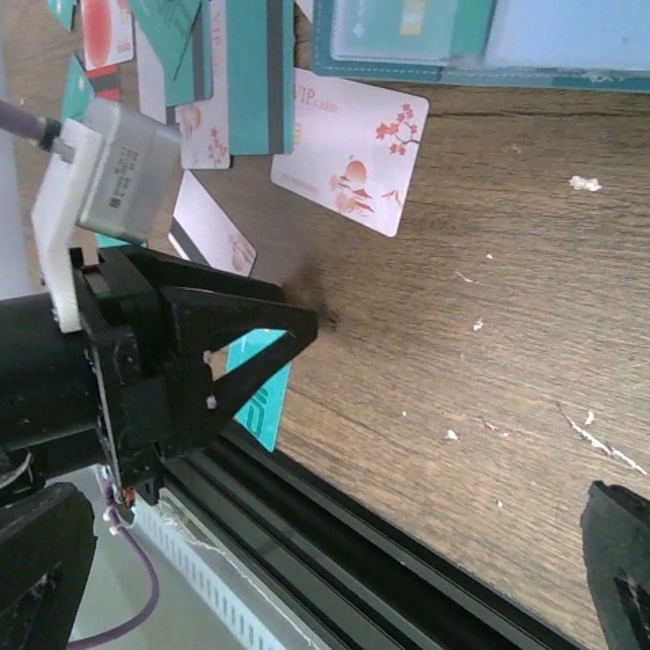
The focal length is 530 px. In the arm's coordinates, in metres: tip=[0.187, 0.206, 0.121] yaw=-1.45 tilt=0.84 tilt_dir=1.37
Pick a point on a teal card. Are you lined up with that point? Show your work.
Teal card: at (260, 416)
Where the gripper would land if lowered straight down: (588, 386)
Error right in the image ≈ -0.183 m
Error up in the image ≈ -0.060 m
Image right, in the arm's axes = (cos(yaw), sin(yaw)) = (cos(-1.45), sin(-1.45)) = (0.121, -0.993)
Image up, in the arm's axes = (-sin(yaw), cos(yaw)) = (0.993, 0.121)
Move = error right · image right + error up · image up = -0.183 · (0.121, -0.993) + (-0.060) · (0.993, 0.121) = (-0.082, 0.174) m
Goal = tip + move = (0.187, 0.206) + (-0.082, 0.174) = (0.105, 0.380) m
Distance to move = √((-0.082)² + 0.174²) = 0.192 m
Lined up (within 0.02 m)? 0.192 ≥ 0.02, so no
